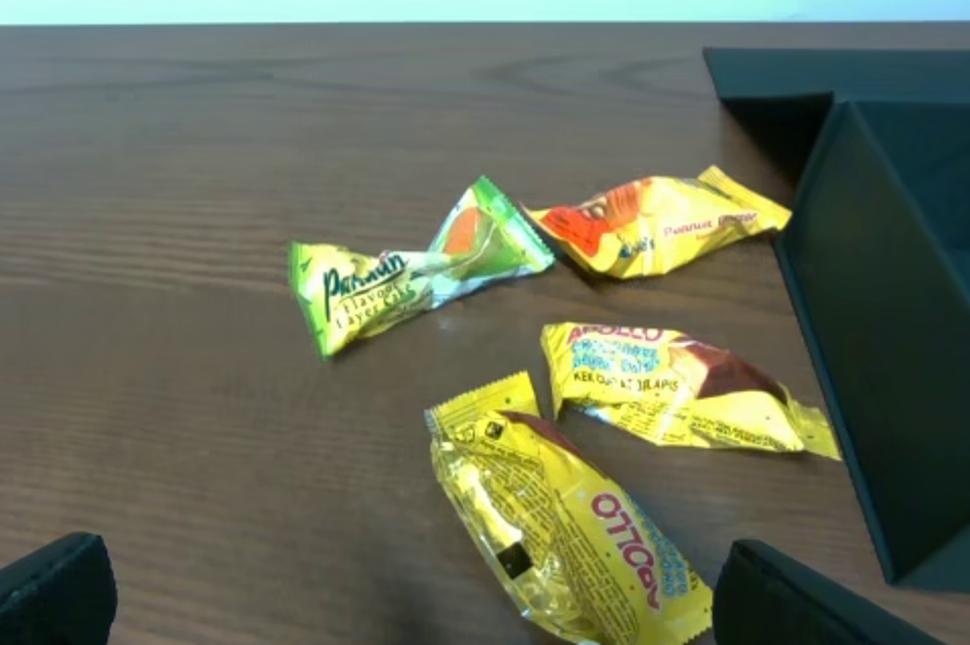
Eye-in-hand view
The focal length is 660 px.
(1) Viewing this image upside down (turned, not mirrored), which side of the green packet at column 360, row 291 is the yellow packet at column 599, row 581 on, right or left?
Solution: left
(2) Measuring sideways from the Apollo packet at column 654, row 224, which edge of the frame, right or left, could a ruler reach only in the longest distance?
Solution: left
(3) Would the Apollo packet at column 654, row 224 need a longer hook than the yellow packet at column 599, row 581 to pull it in to the camera?
Solution: yes
(4) To crop the yellow packet at column 599, row 581 out of this picture while leaving the green packet at column 360, row 291 in, which edge, right or left, should the crop come from?
Solution: right
